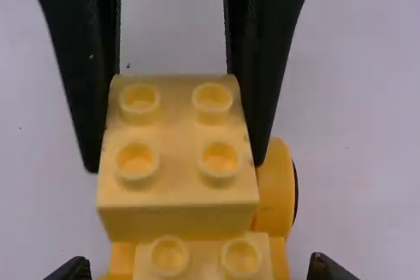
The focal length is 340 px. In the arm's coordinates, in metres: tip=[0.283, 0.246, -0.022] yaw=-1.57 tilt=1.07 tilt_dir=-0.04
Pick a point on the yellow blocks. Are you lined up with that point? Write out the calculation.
Yellow blocks: pixel (178, 199)
Where the gripper would land if it went straight down: (198, 274)
Error right in the picture ≈ -0.005 m
Error up in the picture ≈ 0.003 m
Picture right, in the arm's axes = (cos(yaw), sin(yaw)) = (cos(-1.57), sin(-1.57)) = (0.001, -1.000)
Picture up, in the arm's axes = (-sin(yaw), cos(yaw)) = (1.000, 0.001)
Move = error right × picture right + error up × picture up = -0.005 × (0.001, -1.000) + 0.003 × (1.000, 0.001) = (0.003, 0.005) m
New position = tip + move = (0.283, 0.246) + (0.003, 0.005) = (0.286, 0.251) m
Distance to move = √(0.003² + 0.005²) = 0.006 m
Lined up (within 0.02 m)? 0.006 < 0.02, so yes
